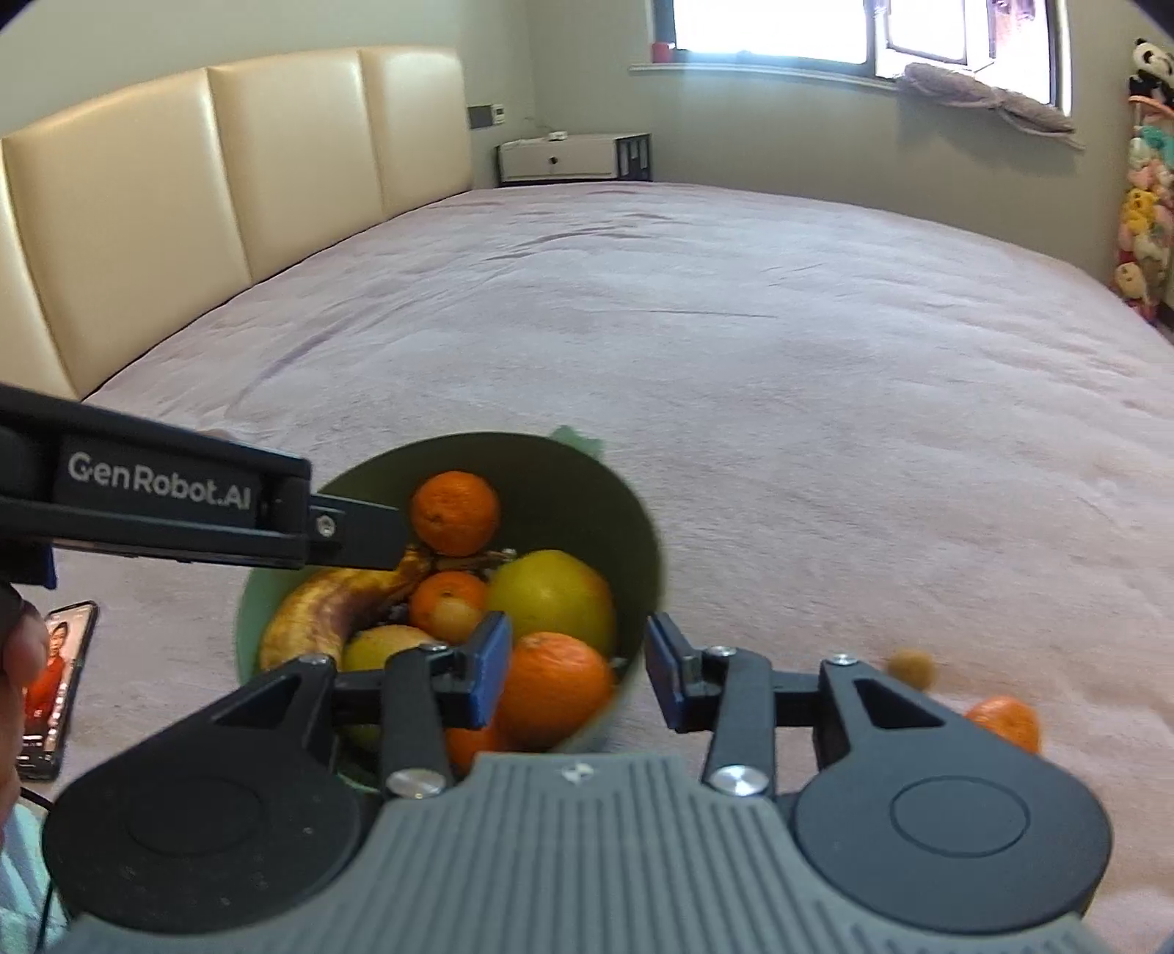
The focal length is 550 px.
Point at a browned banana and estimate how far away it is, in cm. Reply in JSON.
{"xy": [331, 610], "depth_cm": 22.3}
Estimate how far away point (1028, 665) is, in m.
0.210
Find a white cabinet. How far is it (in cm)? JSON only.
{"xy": [573, 158], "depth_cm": 164.8}
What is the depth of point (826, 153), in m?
1.606
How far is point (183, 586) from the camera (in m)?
0.309
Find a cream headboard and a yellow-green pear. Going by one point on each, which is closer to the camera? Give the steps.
Cream headboard: at (221, 184), depth ≈ 78.0 cm
Yellow-green pear: at (551, 595), depth ≈ 23.0 cm
Depths: 23.0 < 78.0
Closer to the camera: yellow-green pear
